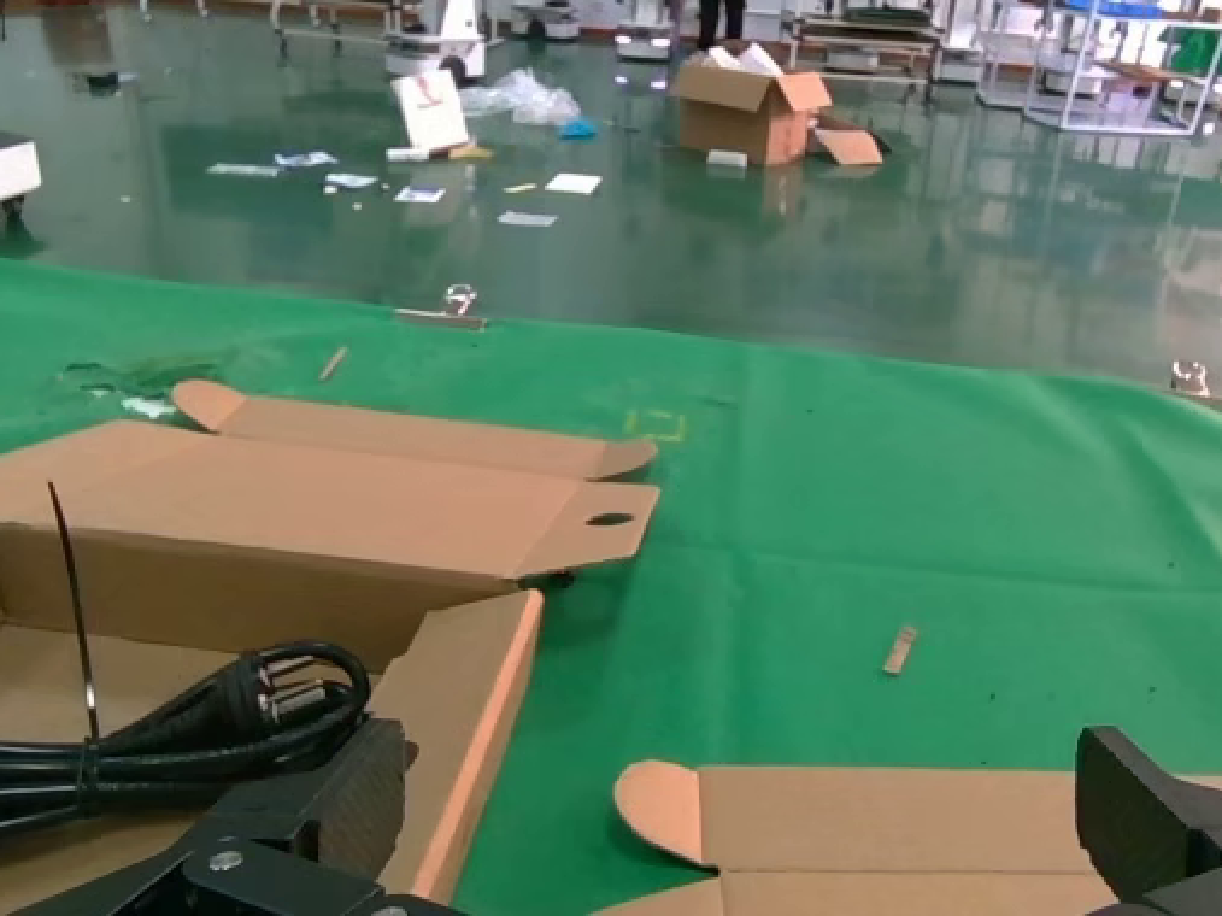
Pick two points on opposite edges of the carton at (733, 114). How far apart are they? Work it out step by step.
Physical size ≈ 57.2 cm
Edge pixels: (681, 110), (808, 121)
Apparent size = sqrt((808 - 681)^2 + (121 - 110)^2) = 127 px
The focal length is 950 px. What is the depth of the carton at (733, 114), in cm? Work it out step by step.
Distance from the camera = focal length * physical size / apparent size = 950 * 57.2 / 127 = 427.9 cm
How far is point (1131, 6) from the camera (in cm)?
471.7
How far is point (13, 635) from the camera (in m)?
0.408
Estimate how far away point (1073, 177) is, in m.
4.175
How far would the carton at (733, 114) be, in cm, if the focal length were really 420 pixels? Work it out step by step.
Distance from the camera = focal length * physical size / apparent size = 420 * 57.2 / 127 = 189.2 cm
